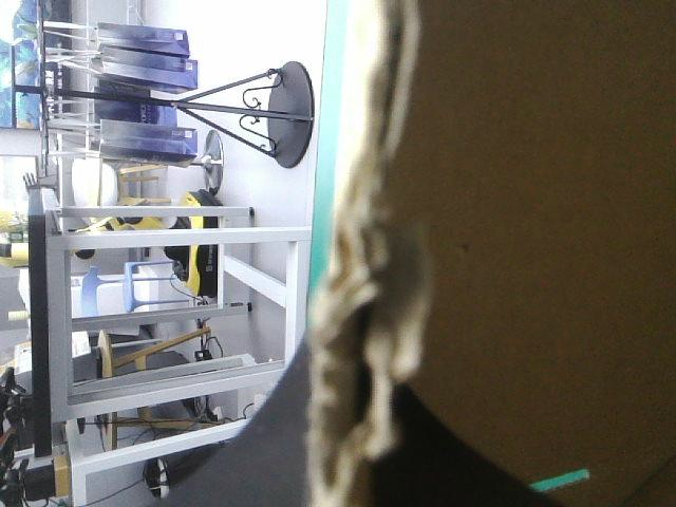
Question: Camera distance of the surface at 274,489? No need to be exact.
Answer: 6 cm

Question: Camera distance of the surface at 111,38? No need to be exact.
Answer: 333 cm

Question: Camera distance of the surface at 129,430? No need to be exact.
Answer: 345 cm

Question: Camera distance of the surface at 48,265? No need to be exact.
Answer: 197 cm

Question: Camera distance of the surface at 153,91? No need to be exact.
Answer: 353 cm

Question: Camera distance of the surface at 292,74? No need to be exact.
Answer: 338 cm

